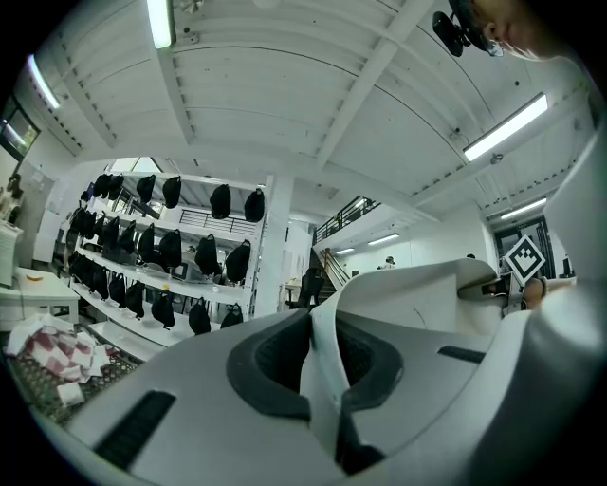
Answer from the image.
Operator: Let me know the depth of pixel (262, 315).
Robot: Somewhere near 126.2 cm.
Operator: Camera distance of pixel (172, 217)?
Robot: The depth is 519.6 cm.
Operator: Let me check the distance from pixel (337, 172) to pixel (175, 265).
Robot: Just about 213.7 cm.
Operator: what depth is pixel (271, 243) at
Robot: 146.1 cm.
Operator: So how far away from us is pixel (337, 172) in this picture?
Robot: About 195.6 cm.
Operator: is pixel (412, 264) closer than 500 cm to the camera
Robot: Yes
